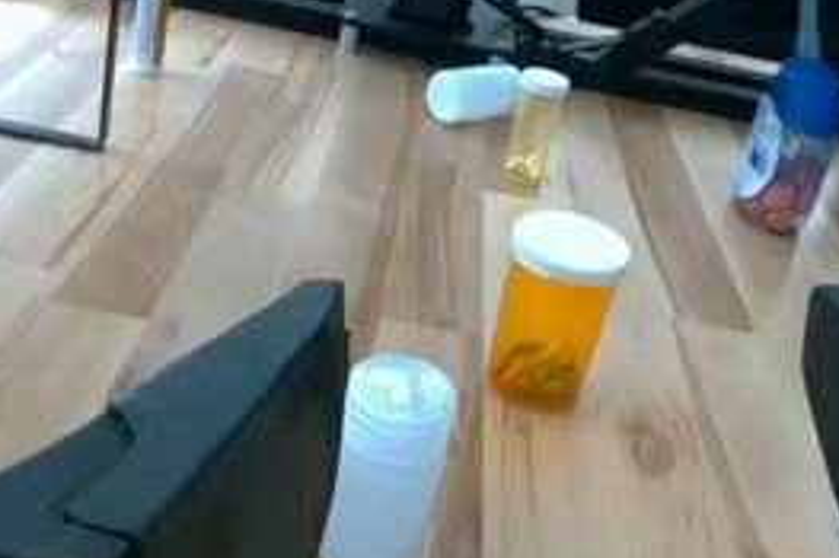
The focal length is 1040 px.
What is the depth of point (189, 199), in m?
0.495
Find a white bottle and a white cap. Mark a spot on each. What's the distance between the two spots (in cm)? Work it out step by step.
White bottle: at (393, 406), depth ≈ 29.0 cm
White cap: at (572, 247), depth ≈ 38.6 cm
Gap in the image plane ≈ 6.7 cm
Depth gap = 38.6 - 29.0 = 9.6 cm
Distance = sqrt(gap in the image plane^2 + depth gap^2) = sqrt(6.7^2 + 9.6^2) = 11.7 cm
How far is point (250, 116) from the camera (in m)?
0.597
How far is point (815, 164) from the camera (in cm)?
58.7
